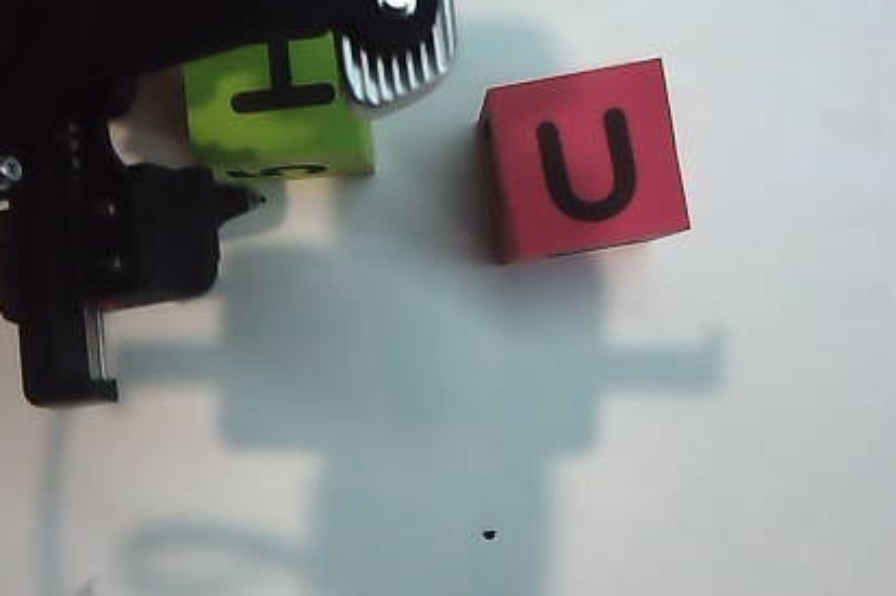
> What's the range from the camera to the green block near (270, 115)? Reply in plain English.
The distance between the lens and the green block near (270, 115) is 0.29 m.
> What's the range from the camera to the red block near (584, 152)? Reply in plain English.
The distance between the lens and the red block near (584, 152) is 0.28 m.
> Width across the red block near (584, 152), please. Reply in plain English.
The real width of the red block near (584, 152) is roughly 0.05 m.
